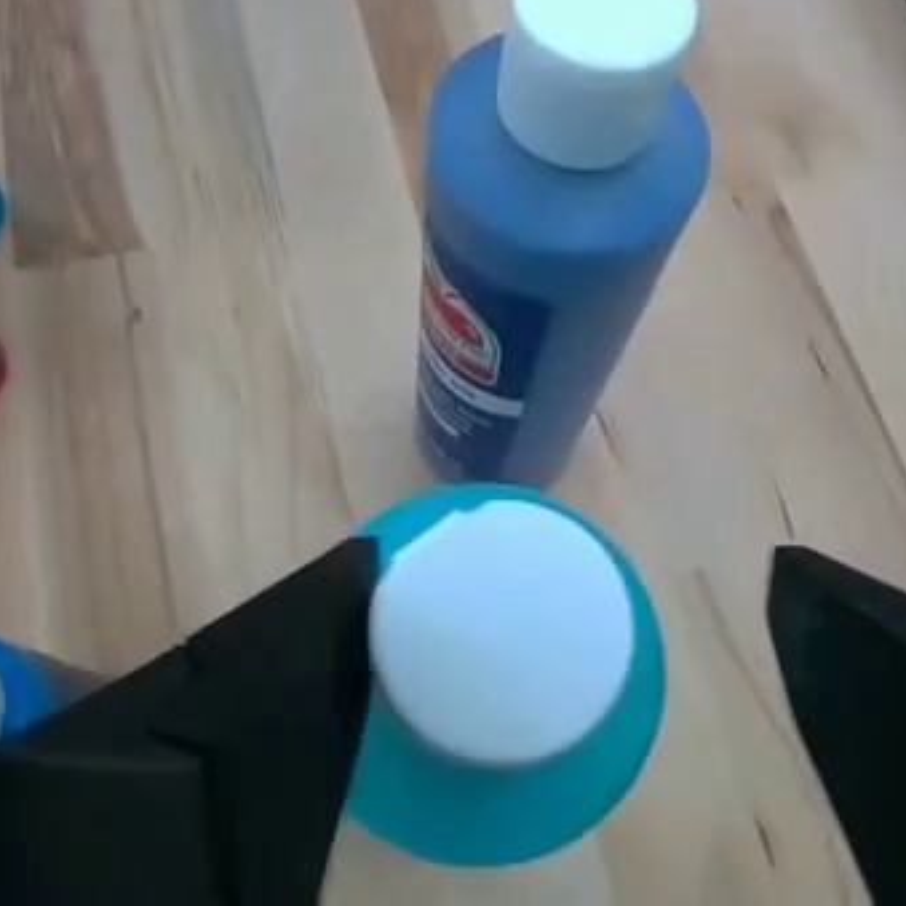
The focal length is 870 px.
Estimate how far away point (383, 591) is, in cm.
8.8
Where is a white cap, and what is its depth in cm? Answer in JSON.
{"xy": [608, 6], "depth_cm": 12.2}
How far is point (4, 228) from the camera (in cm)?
28.3
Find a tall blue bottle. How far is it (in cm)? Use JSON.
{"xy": [565, 126], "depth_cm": 13.0}
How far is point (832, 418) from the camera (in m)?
0.28
